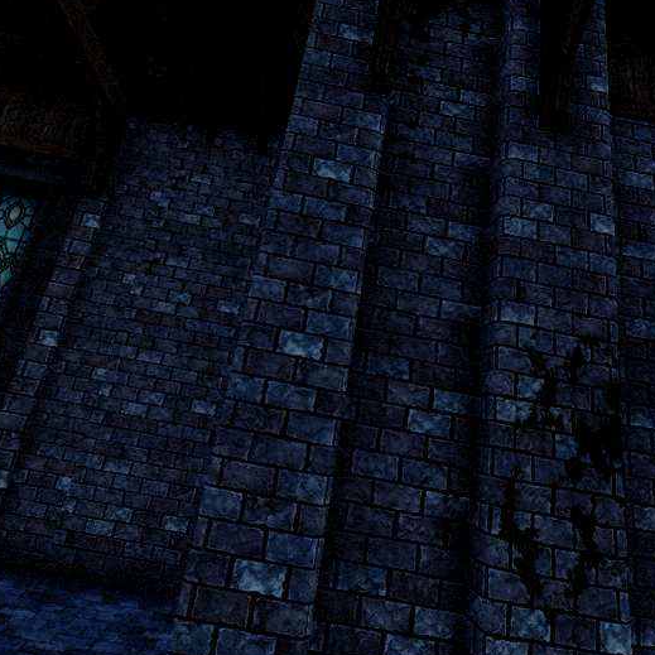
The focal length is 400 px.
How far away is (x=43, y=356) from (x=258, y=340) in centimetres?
458

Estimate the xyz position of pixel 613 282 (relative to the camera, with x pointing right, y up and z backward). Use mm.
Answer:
(2312, 377, -3379)

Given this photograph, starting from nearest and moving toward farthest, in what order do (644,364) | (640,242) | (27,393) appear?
(644,364) → (640,242) → (27,393)

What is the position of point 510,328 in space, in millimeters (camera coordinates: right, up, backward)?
(1391, -2, -3167)

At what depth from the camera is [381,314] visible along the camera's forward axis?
11.0ft

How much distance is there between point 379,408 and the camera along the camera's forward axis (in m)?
3.20

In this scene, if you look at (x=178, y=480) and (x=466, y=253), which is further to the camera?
(x=178, y=480)

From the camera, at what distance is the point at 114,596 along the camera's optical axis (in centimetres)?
501

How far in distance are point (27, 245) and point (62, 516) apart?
13.5ft

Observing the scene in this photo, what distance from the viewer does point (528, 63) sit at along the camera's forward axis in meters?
3.79

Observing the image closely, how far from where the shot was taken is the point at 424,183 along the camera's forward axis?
3.70 meters

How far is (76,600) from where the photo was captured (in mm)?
4736

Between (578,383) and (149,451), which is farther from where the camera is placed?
(149,451)

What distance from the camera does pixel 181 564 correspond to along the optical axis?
5.43 meters

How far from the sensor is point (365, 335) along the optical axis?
3.31 metres

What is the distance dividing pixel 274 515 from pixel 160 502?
3667 millimetres

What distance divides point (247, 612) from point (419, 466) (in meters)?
1.49

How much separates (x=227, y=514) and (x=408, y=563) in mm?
1345

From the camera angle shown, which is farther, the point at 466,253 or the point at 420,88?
the point at 420,88

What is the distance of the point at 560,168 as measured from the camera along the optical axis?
357 cm

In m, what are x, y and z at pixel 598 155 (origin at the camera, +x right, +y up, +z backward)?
(2.41, 1.54, -3.65)

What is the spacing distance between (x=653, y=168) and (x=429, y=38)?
257 centimetres

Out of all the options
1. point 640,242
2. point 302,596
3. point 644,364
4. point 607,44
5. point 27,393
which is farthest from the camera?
point 27,393
